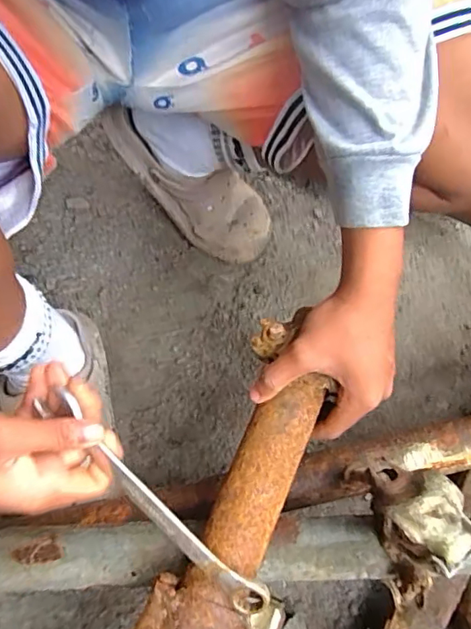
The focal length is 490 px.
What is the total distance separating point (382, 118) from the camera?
320 mm

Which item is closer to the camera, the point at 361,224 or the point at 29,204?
the point at 361,224

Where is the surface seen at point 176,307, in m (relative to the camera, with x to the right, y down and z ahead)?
(-0.071, -0.006, 0.654)

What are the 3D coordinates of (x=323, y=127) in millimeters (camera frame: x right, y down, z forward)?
(64, -129, 347)

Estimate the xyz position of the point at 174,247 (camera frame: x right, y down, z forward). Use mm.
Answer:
(-78, -90, 706)

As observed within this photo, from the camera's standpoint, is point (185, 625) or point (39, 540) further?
point (39, 540)

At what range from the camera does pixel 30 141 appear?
0.354 m

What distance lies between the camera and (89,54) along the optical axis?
1.284ft

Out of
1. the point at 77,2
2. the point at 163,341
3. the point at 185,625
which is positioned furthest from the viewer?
the point at 163,341

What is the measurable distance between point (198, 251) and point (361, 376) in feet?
1.310

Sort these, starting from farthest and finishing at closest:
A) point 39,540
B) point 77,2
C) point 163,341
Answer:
1. point 163,341
2. point 39,540
3. point 77,2

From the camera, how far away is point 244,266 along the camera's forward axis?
0.677m

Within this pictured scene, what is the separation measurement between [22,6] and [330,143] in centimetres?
19.8

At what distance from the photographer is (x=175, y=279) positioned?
0.677 metres

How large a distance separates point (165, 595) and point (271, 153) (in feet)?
1.218

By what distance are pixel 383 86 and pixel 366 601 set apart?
45.5 cm

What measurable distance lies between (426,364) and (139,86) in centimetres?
43.5

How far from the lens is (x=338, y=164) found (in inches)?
13.34

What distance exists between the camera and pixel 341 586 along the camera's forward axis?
0.466 metres

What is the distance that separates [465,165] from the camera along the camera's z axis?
385 millimetres

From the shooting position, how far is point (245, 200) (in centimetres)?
68.6

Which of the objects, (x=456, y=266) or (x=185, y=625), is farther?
(x=456, y=266)

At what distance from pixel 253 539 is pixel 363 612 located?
0.694 ft
